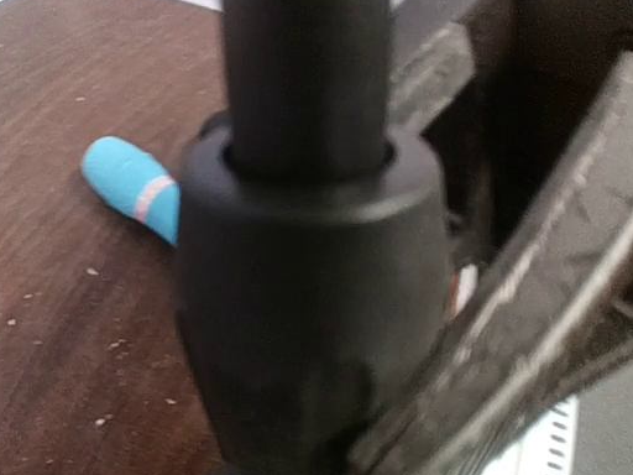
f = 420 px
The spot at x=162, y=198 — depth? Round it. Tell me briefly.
Looks like 10 inches.
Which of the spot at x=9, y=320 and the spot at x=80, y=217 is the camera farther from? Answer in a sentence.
The spot at x=80, y=217 is further.
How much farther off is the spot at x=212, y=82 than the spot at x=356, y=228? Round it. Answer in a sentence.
I'd say 14 inches.
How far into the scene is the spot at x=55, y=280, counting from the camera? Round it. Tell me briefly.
10 inches or so.
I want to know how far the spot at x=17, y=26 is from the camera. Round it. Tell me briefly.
16 inches, roughly.
